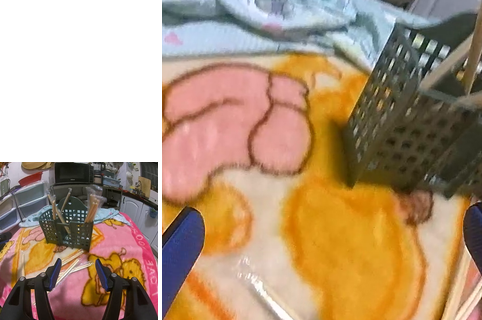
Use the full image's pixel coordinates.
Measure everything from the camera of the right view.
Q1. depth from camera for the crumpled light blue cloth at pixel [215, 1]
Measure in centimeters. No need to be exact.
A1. Roughly 32 centimeters

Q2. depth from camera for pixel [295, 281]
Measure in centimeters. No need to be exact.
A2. Roughly 20 centimeters

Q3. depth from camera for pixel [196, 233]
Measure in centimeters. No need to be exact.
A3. Roughly 11 centimeters

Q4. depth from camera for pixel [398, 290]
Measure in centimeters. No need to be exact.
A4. Roughly 22 centimeters

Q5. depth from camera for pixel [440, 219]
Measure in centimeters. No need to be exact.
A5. Roughly 28 centimeters

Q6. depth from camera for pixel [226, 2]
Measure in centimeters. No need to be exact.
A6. Roughly 32 centimeters

